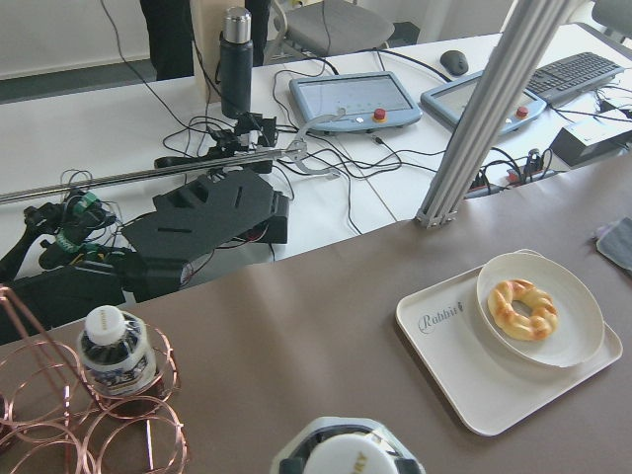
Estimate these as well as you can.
Judging by eye, the surface at [442, 68] is 140 cm from the camera.
Judging by eye, the surface at [238, 343] is 63 cm from the camera.
Judging by eye, the surface at [432, 72] is 137 cm from the camera.
Judging by eye, the surface at [339, 165] is 105 cm from the camera.
Judging by eye, the surface at [220, 66] is 102 cm from the camera.
Judging by eye, the surface at [345, 227] is 94 cm from the camera.
